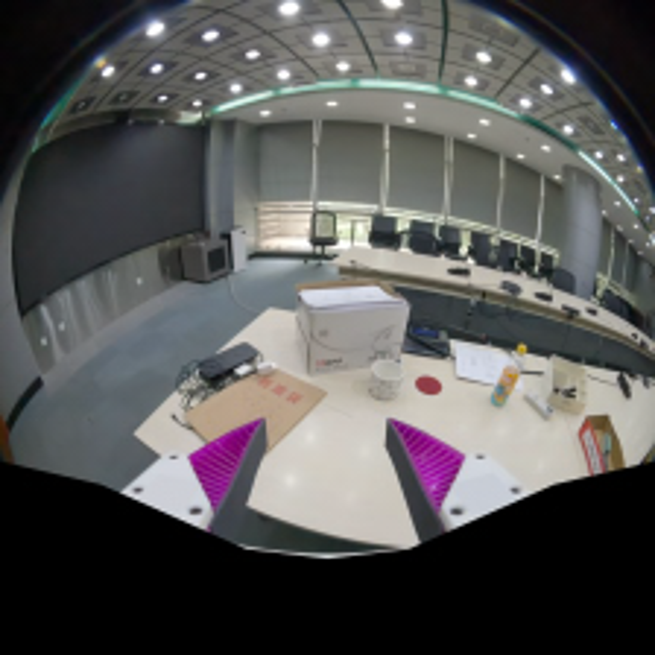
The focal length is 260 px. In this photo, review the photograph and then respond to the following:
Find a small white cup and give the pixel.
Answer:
(387, 378)

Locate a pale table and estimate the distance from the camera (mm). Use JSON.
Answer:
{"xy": [328, 440], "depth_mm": 570}

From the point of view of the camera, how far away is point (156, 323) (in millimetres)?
2604

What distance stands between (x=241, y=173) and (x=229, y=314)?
116.56 inches

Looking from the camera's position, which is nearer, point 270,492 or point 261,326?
point 270,492

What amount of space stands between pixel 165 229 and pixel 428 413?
4.034 m

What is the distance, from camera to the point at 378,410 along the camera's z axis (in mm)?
660

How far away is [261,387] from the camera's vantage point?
0.718 meters

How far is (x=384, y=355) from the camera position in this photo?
824 mm

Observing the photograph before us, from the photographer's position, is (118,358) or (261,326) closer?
(261,326)

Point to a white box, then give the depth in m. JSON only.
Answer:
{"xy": [352, 323], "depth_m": 0.722}

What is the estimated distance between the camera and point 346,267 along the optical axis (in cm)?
201.8

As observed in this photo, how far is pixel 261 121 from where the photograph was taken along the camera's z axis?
3.759m

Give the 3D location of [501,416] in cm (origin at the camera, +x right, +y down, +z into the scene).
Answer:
(52.9, 27.4, 60.8)

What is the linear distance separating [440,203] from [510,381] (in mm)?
5216

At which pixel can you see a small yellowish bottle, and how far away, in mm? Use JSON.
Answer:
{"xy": [507, 381], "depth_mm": 605}

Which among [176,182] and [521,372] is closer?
[521,372]

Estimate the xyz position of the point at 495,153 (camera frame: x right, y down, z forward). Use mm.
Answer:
(3815, -3939, 3731)

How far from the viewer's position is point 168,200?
2932 millimetres

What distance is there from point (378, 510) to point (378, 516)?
14mm

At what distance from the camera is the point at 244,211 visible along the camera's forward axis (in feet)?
14.570
